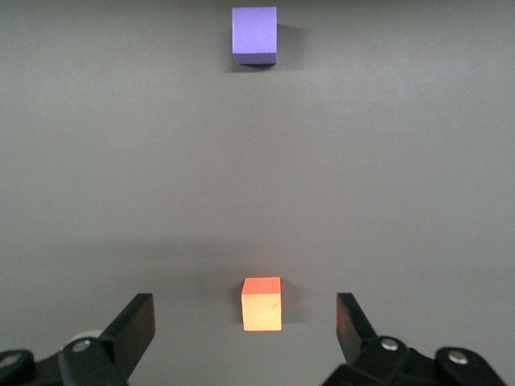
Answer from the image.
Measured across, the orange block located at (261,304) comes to 0.062 m.
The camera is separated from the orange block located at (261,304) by 0.486 m.
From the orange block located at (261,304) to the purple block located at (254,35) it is 0.394 m.
